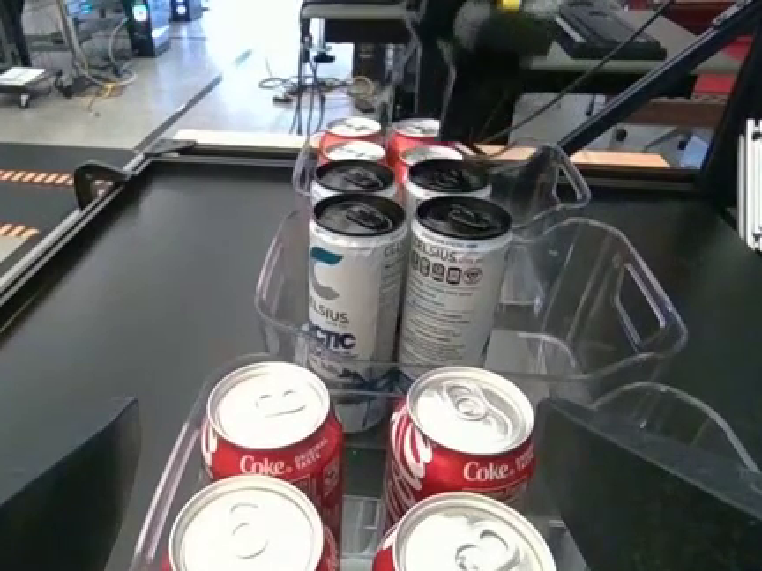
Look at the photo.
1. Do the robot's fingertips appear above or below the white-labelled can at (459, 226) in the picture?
below
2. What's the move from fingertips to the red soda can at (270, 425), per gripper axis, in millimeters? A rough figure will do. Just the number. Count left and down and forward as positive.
(22, 68, 116)
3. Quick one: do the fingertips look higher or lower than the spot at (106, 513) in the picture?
higher
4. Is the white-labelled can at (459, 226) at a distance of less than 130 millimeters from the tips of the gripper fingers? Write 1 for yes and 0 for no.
0
